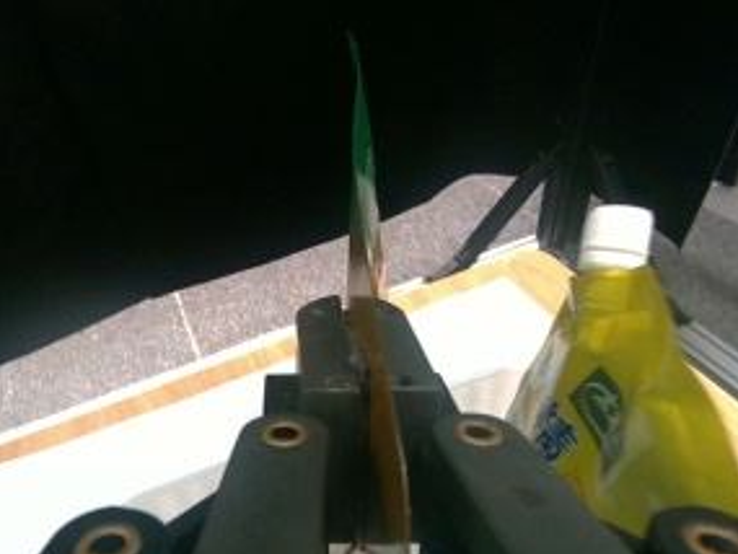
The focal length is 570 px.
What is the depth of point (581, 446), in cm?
18.7
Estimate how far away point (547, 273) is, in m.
0.486
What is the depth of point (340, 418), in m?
0.081
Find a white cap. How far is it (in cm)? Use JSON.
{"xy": [615, 239], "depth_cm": 18.5}
